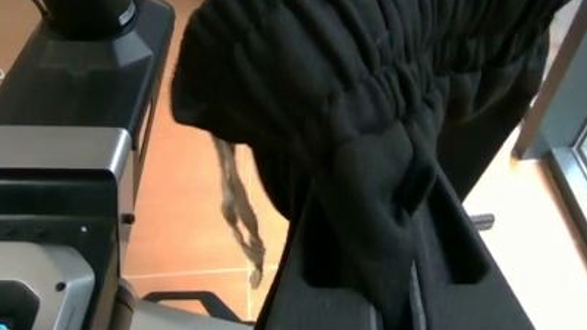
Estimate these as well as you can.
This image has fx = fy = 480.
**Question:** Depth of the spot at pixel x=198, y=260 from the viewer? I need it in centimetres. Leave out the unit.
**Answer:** 128.6

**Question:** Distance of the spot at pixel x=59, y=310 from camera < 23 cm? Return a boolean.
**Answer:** False

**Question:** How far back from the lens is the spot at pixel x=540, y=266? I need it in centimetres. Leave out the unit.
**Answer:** 121.8

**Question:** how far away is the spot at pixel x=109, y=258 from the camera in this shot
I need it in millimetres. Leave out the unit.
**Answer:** 417

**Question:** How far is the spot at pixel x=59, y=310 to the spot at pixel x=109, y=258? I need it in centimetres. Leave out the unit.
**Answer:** 5.6

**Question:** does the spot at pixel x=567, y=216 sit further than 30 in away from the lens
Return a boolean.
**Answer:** True

